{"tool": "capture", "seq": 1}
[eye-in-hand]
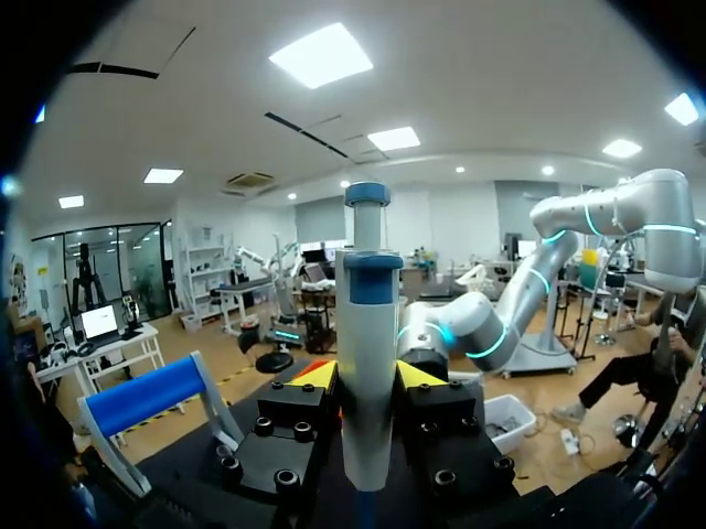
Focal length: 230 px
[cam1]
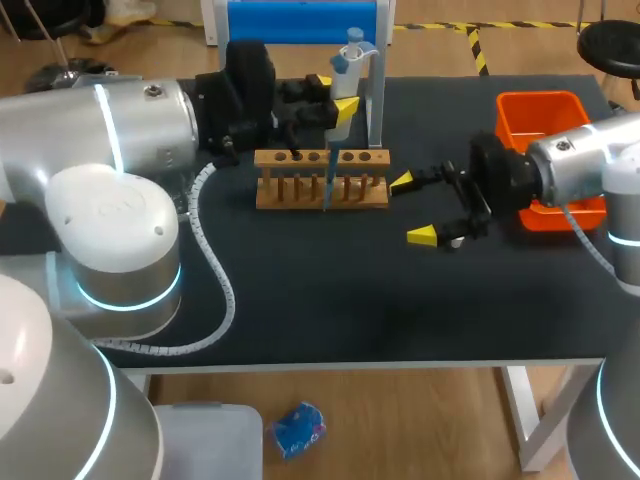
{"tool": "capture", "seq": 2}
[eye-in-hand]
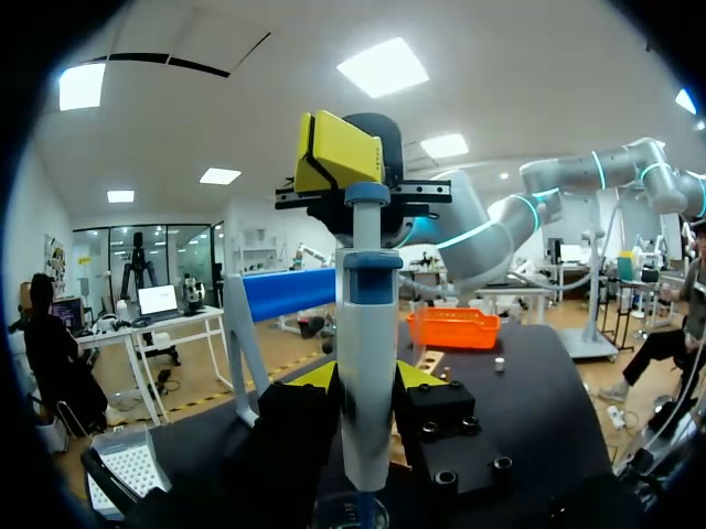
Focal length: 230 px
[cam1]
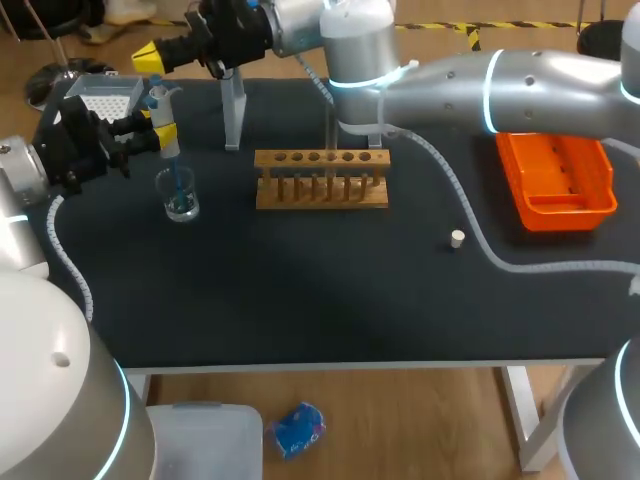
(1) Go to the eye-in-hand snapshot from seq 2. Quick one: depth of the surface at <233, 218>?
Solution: 4.24 m from the camera.
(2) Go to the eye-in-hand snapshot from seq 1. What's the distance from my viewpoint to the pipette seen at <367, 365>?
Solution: Somewhere near 0.09 m.
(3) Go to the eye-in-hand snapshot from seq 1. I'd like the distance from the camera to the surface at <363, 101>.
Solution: The camera is 1.85 m from the surface at <363, 101>.
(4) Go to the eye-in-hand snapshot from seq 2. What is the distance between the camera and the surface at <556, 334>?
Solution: It's roughly 0.58 m from the lens.
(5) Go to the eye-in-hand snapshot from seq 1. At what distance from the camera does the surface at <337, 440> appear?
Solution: Depth: 0.45 m.
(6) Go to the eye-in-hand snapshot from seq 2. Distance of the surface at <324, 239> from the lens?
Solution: About 6.29 m from the camera.
